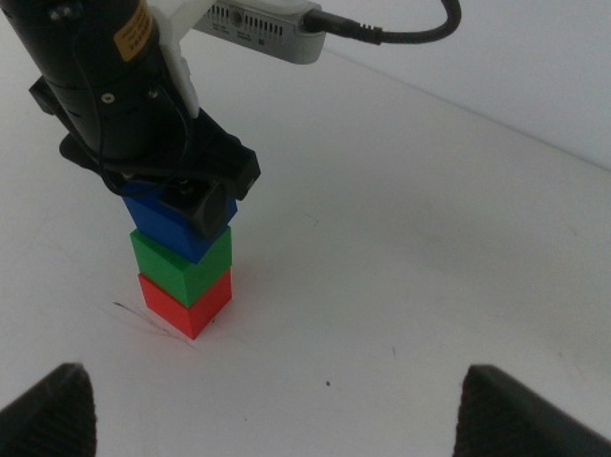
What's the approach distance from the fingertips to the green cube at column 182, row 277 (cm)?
27.5 centimeters
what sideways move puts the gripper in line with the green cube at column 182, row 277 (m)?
0.051 meters left
